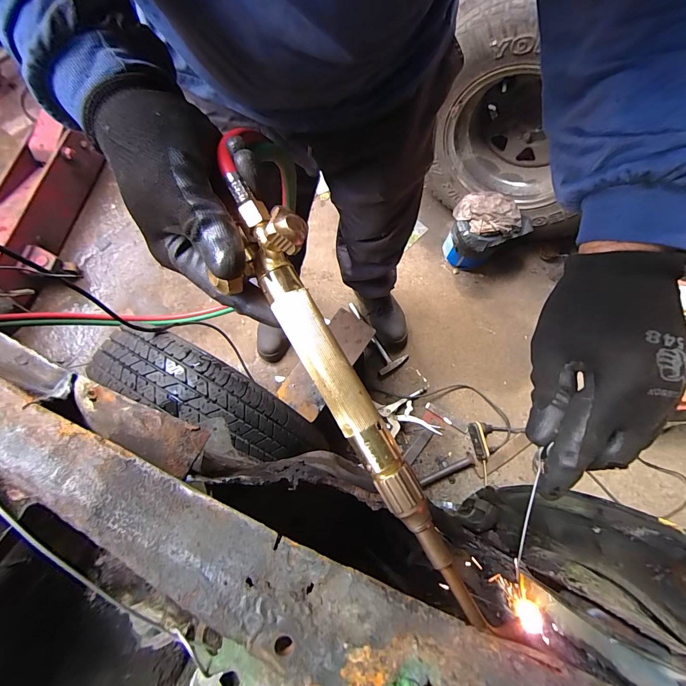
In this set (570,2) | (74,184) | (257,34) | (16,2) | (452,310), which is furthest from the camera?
(74,184)

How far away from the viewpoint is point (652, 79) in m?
0.203

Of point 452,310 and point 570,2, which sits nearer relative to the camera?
point 570,2

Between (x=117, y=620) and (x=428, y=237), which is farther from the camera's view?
(x=428, y=237)

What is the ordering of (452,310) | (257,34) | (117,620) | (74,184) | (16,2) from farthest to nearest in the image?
(74,184), (452,310), (257,34), (16,2), (117,620)

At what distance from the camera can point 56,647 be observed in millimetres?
169

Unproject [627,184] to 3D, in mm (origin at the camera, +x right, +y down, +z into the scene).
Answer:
(181, -101, 214)

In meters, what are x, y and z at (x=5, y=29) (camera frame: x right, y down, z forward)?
(-0.213, -0.198, 0.212)

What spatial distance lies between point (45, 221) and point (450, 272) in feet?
5.308

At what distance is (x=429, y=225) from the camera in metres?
1.327

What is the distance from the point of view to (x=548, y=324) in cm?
24.9

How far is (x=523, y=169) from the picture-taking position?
112.2 cm

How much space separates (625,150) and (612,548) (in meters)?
0.323

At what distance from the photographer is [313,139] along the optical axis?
1.554 feet

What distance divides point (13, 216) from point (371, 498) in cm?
174.1

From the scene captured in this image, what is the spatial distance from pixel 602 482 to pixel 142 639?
1.281 m

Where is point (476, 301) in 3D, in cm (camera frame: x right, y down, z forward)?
(48.8, -15.1, 123.1)

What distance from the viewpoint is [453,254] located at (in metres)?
1.224

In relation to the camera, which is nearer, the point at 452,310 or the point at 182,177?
the point at 182,177

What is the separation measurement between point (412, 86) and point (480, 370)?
924 mm

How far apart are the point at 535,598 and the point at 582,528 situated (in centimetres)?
14.1

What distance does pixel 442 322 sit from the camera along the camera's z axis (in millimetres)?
1212

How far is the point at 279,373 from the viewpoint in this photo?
46.03 inches
